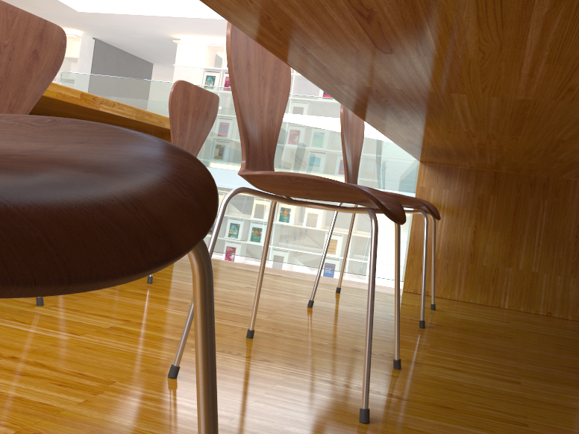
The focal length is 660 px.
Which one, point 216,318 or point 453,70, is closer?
point 453,70

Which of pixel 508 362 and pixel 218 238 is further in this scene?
pixel 218 238

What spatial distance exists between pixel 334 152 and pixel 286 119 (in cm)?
27

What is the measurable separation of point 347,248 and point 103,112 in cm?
103

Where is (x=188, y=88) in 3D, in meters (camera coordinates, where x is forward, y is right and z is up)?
(2.27, -0.35, 0.44)

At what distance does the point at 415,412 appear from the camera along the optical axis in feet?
4.00

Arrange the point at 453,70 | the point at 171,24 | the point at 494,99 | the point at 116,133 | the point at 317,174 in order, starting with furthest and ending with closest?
the point at 171,24 > the point at 317,174 > the point at 494,99 > the point at 453,70 > the point at 116,133

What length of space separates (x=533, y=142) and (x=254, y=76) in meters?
0.69

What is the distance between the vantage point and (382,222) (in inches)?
115

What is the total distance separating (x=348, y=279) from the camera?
9073 mm

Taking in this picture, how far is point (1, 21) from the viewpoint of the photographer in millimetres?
1393

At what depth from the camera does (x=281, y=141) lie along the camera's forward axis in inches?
118

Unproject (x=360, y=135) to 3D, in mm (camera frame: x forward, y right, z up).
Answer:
(2455, 262, 304)

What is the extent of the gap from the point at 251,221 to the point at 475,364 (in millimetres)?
1549

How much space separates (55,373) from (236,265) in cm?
180

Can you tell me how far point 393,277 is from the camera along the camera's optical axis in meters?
2.91

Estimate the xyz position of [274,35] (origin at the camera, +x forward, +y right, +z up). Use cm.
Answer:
(79, -2, 22)

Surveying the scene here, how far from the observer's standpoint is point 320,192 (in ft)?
3.94

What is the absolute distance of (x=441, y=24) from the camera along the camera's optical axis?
2.14ft

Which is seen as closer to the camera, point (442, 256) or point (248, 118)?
point (248, 118)

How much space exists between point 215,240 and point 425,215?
1035 mm

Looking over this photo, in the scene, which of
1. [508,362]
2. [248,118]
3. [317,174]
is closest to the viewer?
[248,118]

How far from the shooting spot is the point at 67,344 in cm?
135
